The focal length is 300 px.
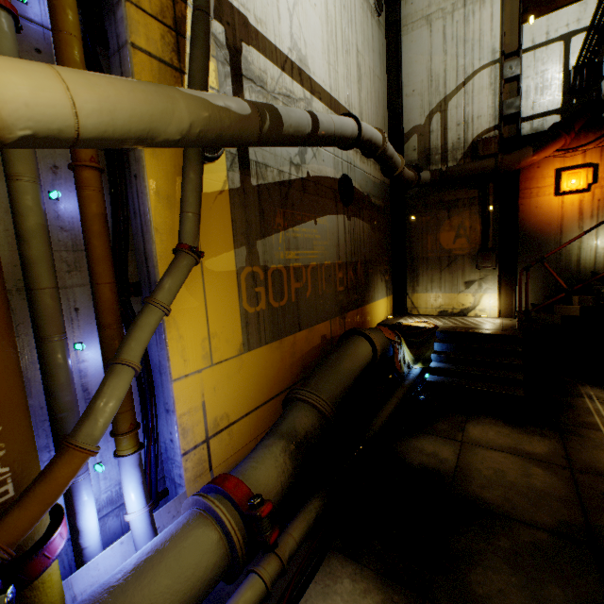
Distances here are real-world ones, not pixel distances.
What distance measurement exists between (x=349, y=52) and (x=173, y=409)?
9662 millimetres

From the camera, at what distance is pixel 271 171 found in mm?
5555

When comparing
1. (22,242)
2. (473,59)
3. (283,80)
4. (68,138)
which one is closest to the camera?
(68,138)

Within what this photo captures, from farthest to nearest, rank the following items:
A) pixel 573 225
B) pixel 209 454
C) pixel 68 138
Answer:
pixel 573 225
pixel 209 454
pixel 68 138

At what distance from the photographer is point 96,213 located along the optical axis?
10.6ft

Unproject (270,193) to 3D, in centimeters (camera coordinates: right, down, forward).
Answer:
(-58, -198, 554)

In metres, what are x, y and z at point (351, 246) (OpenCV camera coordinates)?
(1.39, -1.55, 8.49)

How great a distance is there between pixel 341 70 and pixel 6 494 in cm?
985

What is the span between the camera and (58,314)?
297 centimetres

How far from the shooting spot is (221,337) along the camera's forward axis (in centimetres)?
464

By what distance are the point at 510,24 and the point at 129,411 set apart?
529 inches

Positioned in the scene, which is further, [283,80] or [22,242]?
[283,80]

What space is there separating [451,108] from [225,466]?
12.0 m

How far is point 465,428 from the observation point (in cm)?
587

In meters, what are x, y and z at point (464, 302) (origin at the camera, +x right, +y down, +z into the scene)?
(5.66, 0.02, 10.50)

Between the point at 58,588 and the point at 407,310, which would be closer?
the point at 58,588

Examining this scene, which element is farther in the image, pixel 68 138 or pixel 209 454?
pixel 209 454

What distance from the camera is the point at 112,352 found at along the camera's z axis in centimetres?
340

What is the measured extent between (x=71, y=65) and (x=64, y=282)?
220 cm

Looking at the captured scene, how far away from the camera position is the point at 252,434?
5254mm

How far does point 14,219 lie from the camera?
9.08 ft

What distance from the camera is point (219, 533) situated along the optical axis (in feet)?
10.3

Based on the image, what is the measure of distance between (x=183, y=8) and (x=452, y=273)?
9919 mm
